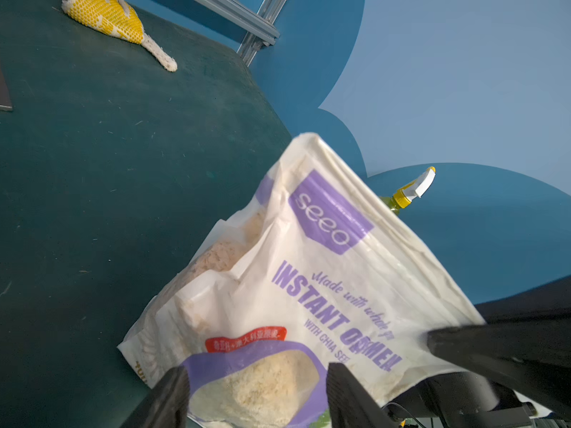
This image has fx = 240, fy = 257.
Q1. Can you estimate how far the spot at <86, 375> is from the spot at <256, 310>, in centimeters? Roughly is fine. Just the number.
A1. 16

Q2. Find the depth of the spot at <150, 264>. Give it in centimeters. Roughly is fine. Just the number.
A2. 22

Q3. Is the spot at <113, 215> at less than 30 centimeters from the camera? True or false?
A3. True.

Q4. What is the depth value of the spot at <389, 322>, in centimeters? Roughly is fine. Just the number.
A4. 11

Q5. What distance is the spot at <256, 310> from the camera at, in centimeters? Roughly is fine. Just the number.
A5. 10

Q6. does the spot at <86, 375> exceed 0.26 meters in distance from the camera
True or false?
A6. False.

